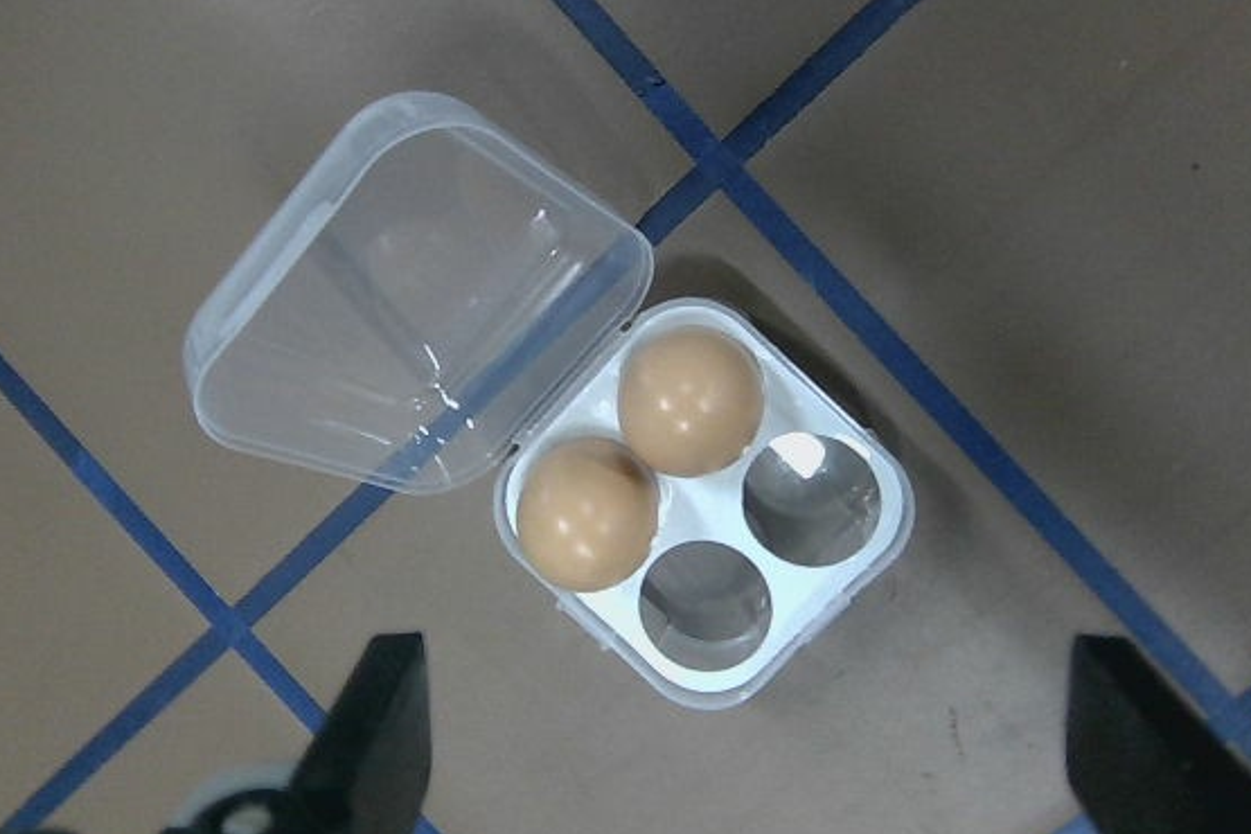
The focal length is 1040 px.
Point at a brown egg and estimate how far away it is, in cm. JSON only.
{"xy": [688, 402], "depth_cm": 28.5}
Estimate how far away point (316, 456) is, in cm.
35.9
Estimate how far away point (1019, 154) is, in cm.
31.8
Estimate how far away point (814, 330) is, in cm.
33.4
